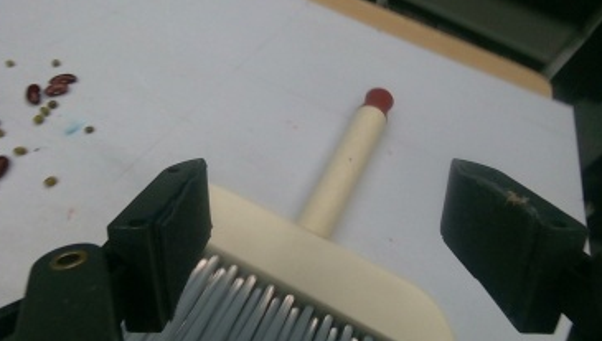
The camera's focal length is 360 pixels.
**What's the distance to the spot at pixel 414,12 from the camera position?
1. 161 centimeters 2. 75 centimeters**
1.

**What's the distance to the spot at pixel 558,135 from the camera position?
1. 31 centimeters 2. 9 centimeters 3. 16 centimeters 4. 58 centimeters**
1.

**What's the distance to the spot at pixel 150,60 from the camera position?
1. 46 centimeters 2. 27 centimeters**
2.

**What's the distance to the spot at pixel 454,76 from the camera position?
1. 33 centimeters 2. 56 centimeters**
1.

